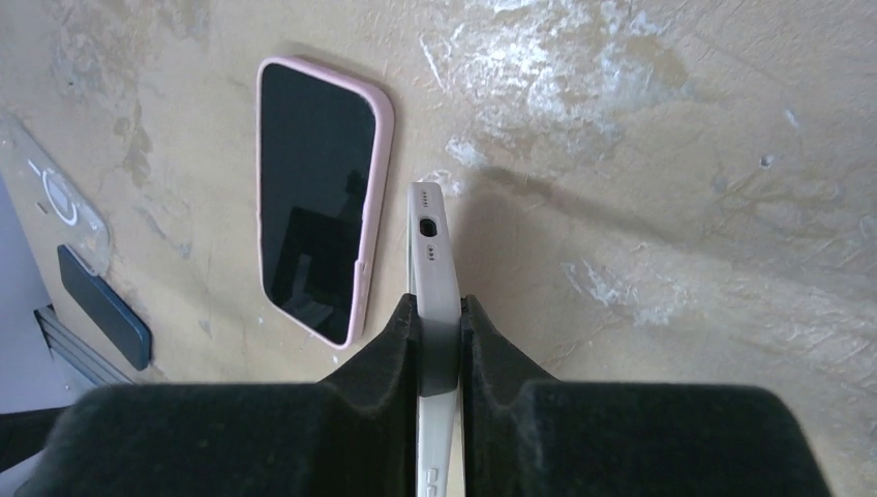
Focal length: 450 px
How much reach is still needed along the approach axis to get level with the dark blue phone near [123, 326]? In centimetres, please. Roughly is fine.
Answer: Looks like 14 cm.
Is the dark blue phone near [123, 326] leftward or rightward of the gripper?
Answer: Left for the dark blue phone near [123, 326].
